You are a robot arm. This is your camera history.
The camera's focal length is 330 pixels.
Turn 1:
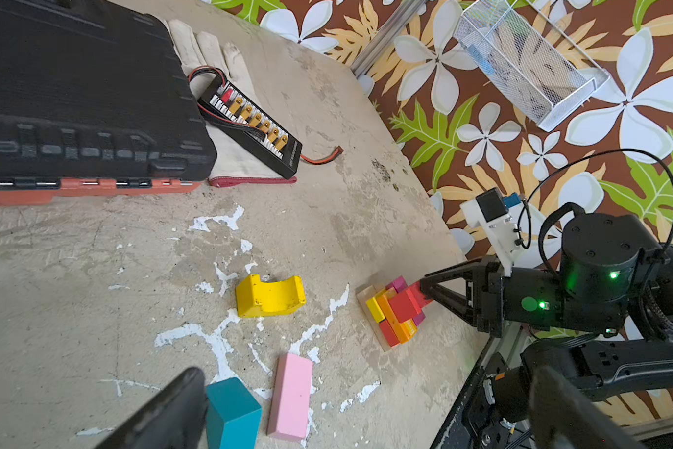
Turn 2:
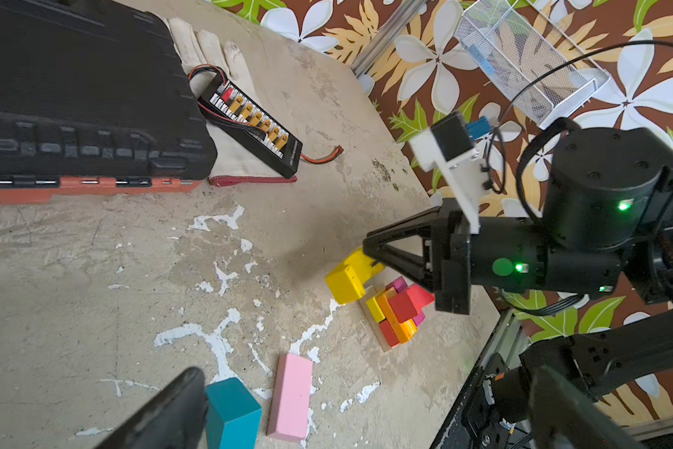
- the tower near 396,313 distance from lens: 396 mm
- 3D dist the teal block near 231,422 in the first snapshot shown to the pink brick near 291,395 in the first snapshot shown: 62 mm
